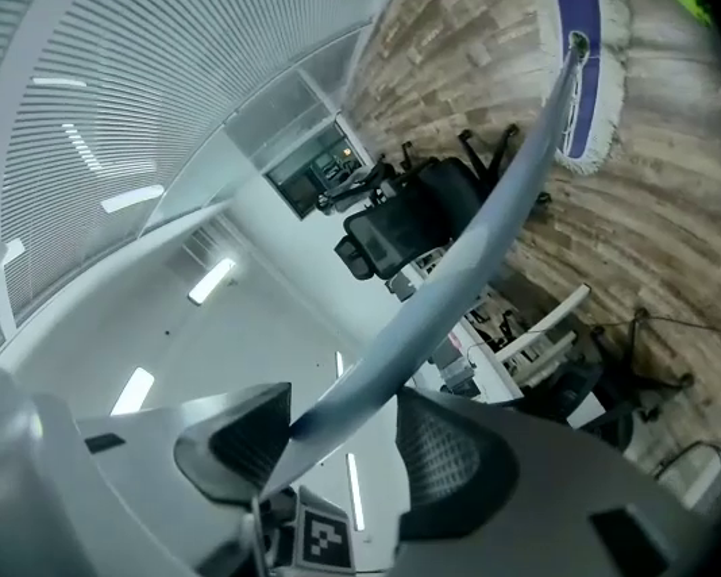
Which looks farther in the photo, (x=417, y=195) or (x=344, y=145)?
(x=344, y=145)

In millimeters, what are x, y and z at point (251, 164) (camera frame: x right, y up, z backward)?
(-1583, 1871, -2510)

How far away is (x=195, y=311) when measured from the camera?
280.7 centimetres

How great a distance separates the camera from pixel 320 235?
4273 millimetres

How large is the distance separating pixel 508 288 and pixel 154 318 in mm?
4704

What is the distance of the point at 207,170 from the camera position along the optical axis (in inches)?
59.49

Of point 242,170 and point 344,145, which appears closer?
point 242,170

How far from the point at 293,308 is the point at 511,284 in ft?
14.921

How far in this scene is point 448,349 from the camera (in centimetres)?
165.5

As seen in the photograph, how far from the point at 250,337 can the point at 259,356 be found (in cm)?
41.2

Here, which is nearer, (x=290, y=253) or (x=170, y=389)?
(x=170, y=389)

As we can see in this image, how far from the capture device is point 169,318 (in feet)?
7.712

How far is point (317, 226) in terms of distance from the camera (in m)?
4.159

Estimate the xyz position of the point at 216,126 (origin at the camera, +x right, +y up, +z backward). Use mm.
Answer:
(-966, 1137, -986)

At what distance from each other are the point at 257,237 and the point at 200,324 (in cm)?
212.6

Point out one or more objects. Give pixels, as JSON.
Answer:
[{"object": "pale grey-blue pole", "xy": [484, 223]}]

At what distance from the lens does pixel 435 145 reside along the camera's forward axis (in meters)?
1.634

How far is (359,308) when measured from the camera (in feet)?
17.766
